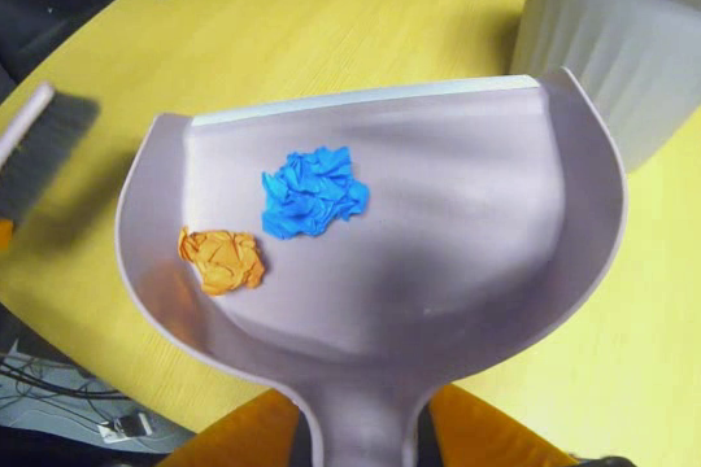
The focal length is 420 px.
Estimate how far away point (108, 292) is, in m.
0.324
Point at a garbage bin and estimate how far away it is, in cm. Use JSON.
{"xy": [632, 26], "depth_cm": 18.8}
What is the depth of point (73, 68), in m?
0.509
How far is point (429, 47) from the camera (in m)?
0.473
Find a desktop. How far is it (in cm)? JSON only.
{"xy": [699, 330], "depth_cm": 26.2}
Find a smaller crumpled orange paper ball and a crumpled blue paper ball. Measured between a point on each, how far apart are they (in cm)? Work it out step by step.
Smaller crumpled orange paper ball: pixel (223, 258), depth ~ 17.4 cm
Crumpled blue paper ball: pixel (314, 190), depth ~ 17.9 cm
Offset in the image plane ~ 5.3 cm
Depth offset = 17.9 - 17.4 = 0.5 cm
Straight-line distance = sqrt(offset in the image plane**2 + depth offset**2) = sqrt(5.3**2 + 0.5**2) = 5.3 cm
